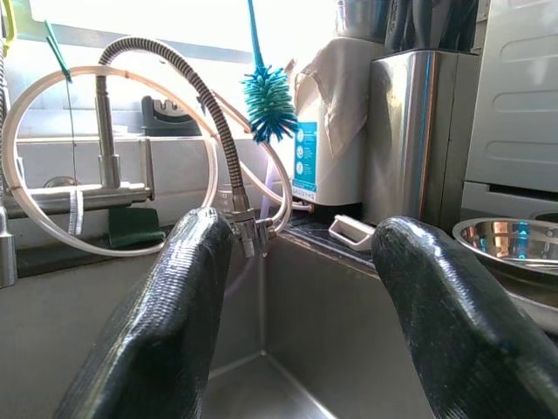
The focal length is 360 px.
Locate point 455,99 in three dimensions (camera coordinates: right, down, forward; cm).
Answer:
(21.3, -12.6, 43.1)

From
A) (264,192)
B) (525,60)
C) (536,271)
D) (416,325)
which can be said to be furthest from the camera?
(525,60)

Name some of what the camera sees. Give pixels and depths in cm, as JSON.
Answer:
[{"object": "faucet hose", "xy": [219, 122], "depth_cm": 37.5}]

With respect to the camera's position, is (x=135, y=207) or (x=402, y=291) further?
(x=135, y=207)

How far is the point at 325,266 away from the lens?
435mm

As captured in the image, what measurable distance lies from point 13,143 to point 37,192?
0.179 ft

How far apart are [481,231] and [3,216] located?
0.40 metres

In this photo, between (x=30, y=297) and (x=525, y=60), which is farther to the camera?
(x=525, y=60)

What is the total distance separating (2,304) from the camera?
0.37m

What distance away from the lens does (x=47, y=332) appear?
0.40 m

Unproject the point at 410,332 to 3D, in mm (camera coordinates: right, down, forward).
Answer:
(30, 30, 81)

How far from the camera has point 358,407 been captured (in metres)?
0.42

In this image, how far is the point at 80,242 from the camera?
386mm

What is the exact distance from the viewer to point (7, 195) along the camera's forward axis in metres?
0.36

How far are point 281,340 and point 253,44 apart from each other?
0.42 metres

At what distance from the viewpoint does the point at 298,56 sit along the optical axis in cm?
53.5

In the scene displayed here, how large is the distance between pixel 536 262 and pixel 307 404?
1.113 ft

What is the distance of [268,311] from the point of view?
556 millimetres
